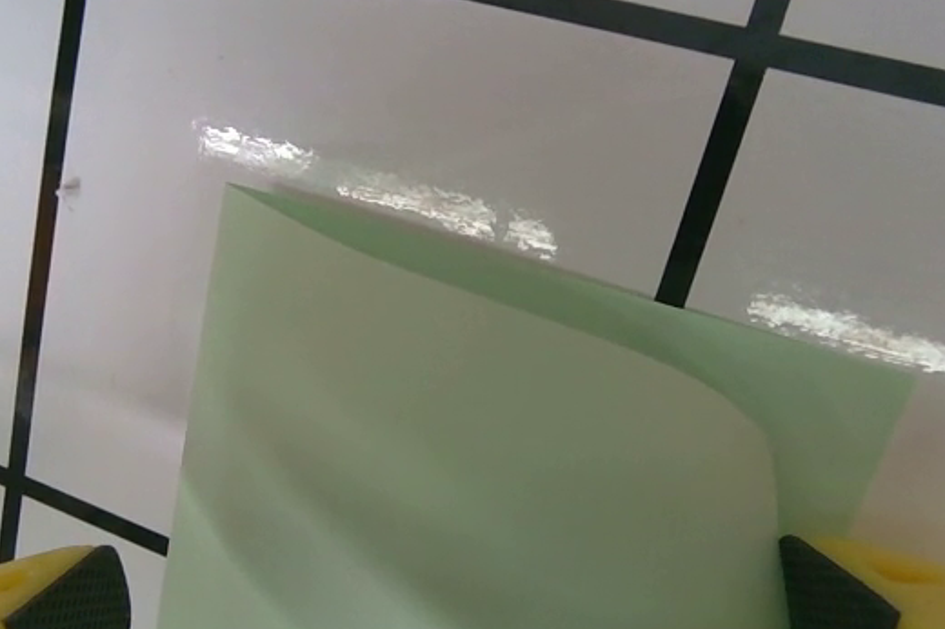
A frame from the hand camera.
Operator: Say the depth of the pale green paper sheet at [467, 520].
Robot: 11 centimeters
